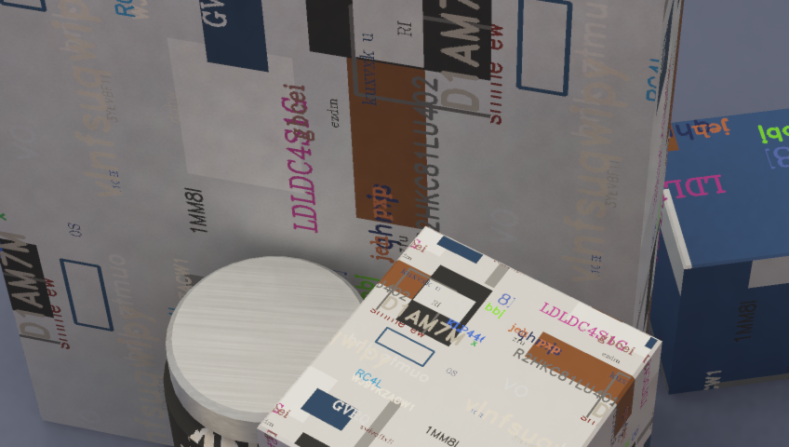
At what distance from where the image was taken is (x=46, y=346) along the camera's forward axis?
72.4 centimetres

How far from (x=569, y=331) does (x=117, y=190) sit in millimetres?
181

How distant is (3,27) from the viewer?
0.603m

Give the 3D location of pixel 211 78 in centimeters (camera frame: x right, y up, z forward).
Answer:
(-5.1, 4.1, 59.8)

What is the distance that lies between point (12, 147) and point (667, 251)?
0.751 ft

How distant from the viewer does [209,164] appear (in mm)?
627

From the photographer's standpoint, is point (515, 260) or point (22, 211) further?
point (22, 211)

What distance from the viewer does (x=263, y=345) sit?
0.622m

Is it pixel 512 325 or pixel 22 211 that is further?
pixel 22 211

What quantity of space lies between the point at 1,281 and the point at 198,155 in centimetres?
20.5

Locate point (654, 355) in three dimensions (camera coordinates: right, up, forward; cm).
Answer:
(6.4, -3.2, 52.2)

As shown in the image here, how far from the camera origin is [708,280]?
28.07 inches

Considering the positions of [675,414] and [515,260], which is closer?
[515,260]

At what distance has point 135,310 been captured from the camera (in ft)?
2.277

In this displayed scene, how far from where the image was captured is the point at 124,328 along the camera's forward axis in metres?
0.704

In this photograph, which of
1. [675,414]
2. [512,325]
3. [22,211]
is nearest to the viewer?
[512,325]

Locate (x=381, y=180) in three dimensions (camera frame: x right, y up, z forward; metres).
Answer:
(-0.004, 0.012, 0.613)

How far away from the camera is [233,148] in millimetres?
619

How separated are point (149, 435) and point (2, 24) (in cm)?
20.0

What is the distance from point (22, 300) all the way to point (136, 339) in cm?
4.0

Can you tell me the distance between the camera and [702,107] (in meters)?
0.852

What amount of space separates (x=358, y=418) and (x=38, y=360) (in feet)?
0.821

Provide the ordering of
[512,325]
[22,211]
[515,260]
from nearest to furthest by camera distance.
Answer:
[512,325]
[515,260]
[22,211]
